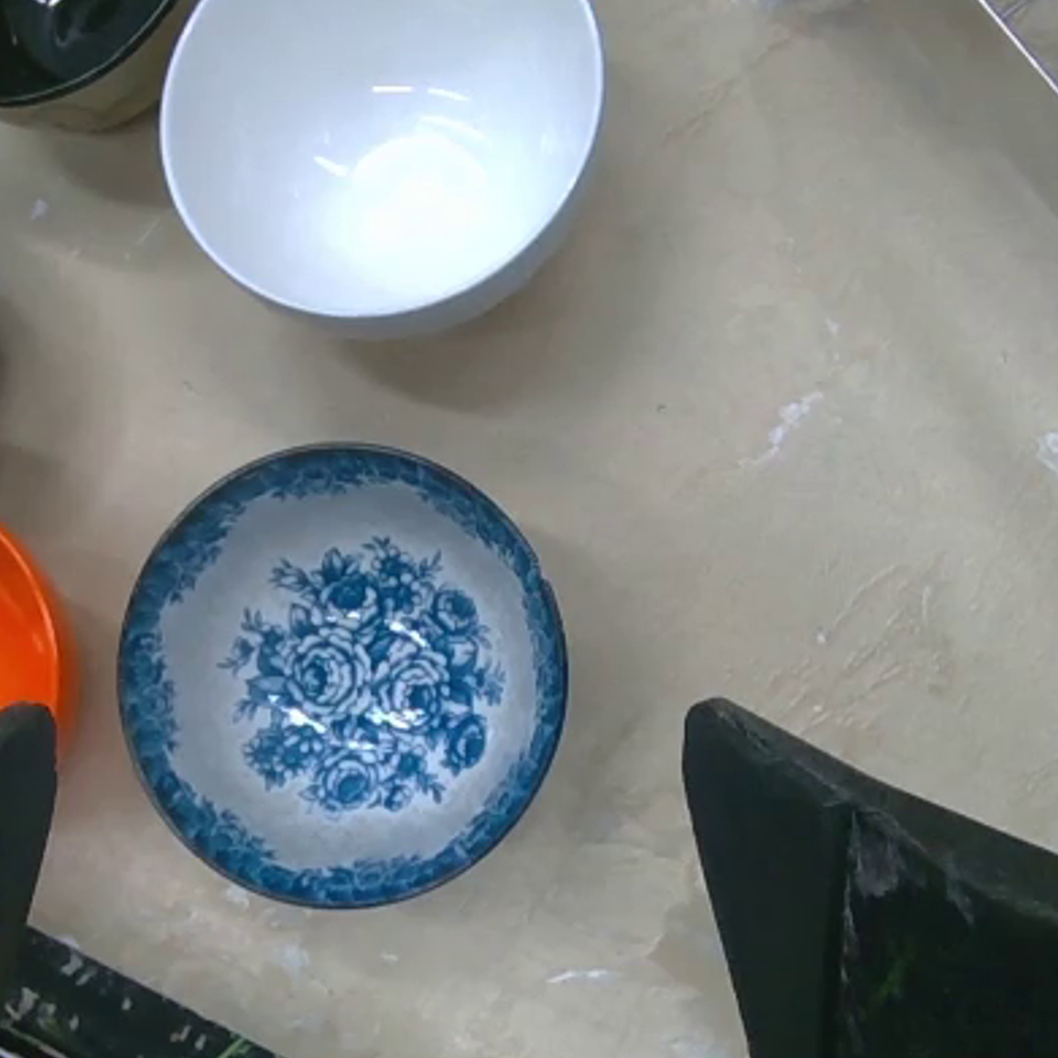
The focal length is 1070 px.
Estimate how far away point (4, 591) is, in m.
0.32
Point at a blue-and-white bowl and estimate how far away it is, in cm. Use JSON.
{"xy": [345, 677], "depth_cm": 31.8}
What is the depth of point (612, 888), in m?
0.30
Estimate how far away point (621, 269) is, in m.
0.32
